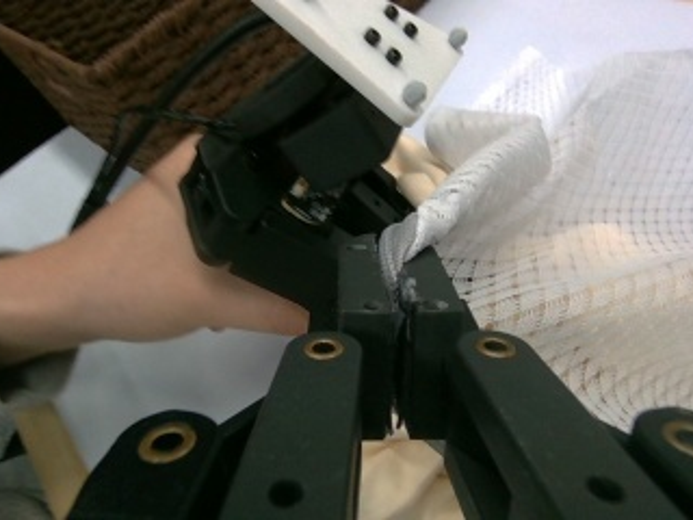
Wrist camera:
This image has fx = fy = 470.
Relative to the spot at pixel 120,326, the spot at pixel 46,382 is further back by 3.3 cm.
